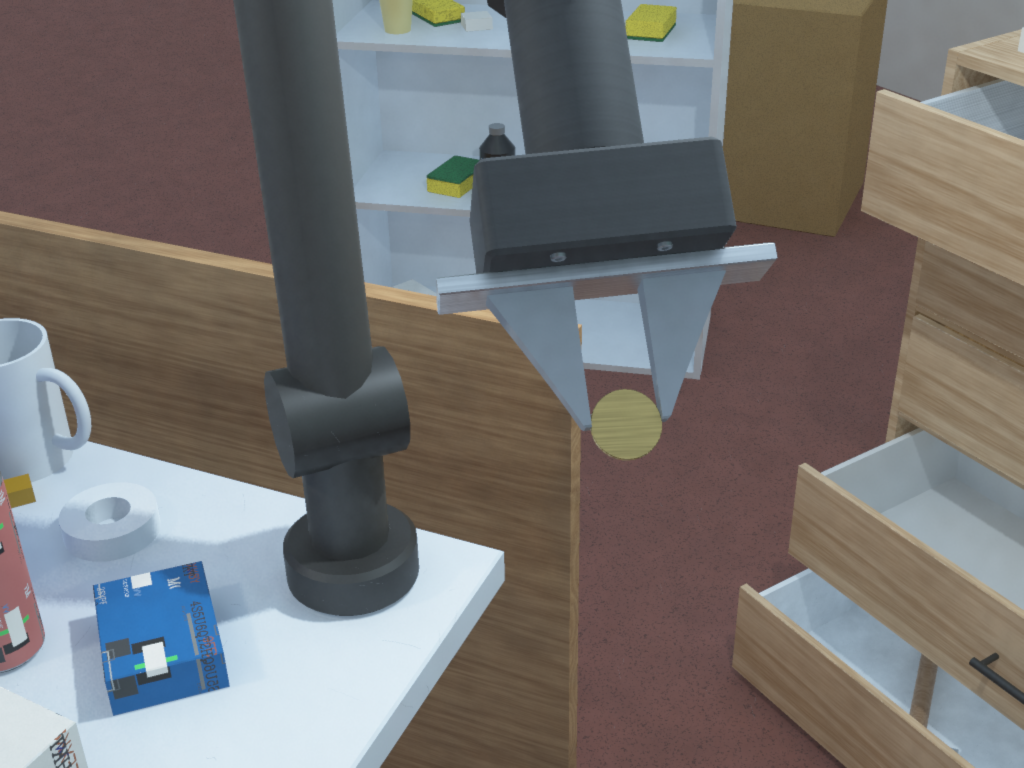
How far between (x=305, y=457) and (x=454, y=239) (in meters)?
2.022

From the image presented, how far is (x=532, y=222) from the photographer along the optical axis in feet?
1.337

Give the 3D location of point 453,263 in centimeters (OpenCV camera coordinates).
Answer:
(-12.5, -25.8, 282.7)

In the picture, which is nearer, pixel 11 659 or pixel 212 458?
pixel 11 659

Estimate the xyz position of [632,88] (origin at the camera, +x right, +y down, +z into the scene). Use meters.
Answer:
(0.040, -0.099, 0.440)

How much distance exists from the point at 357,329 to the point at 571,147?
0.390 meters

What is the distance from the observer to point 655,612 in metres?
1.986

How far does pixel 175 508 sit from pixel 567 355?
62.4 cm

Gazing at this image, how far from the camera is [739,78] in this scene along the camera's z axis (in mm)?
2970

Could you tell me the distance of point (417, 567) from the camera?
2.946ft

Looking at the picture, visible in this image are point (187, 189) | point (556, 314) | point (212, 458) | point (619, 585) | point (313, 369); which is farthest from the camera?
point (187, 189)

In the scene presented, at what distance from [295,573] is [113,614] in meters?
0.117

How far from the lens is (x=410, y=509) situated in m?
1.097

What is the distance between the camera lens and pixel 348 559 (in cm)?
86.8

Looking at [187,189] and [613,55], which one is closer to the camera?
[613,55]

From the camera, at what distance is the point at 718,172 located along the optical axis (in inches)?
16.35

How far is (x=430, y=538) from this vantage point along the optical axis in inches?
37.10
